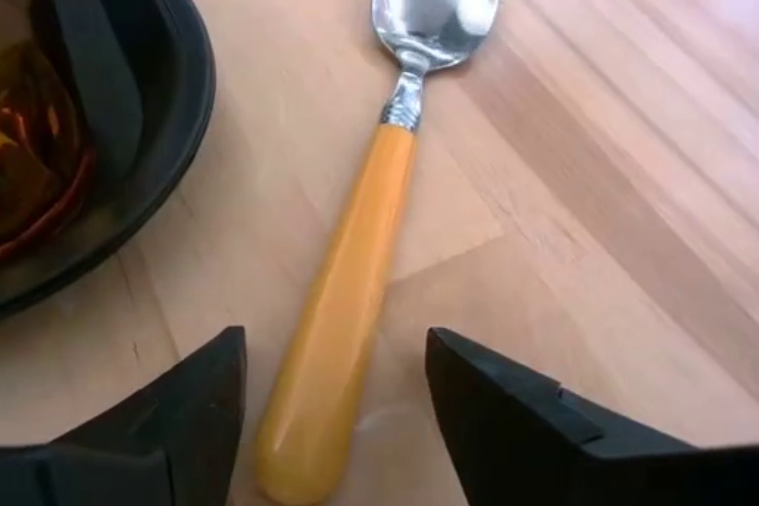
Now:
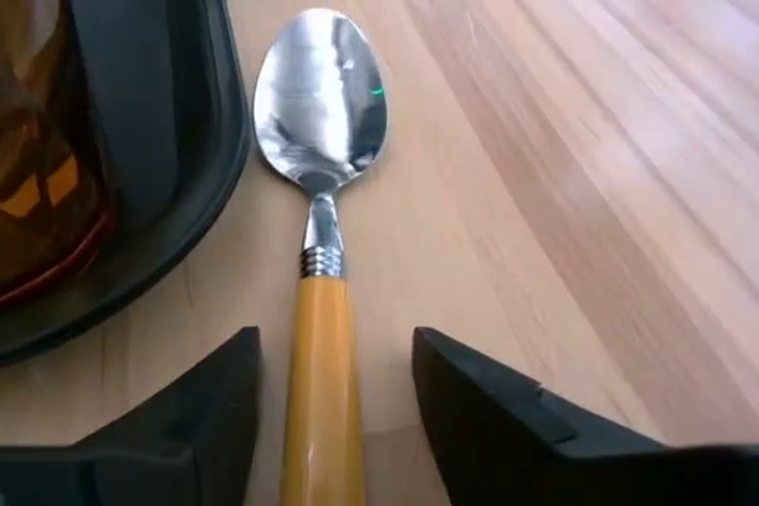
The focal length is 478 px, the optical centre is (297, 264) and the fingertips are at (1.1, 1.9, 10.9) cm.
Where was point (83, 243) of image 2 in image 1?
[74, 182]
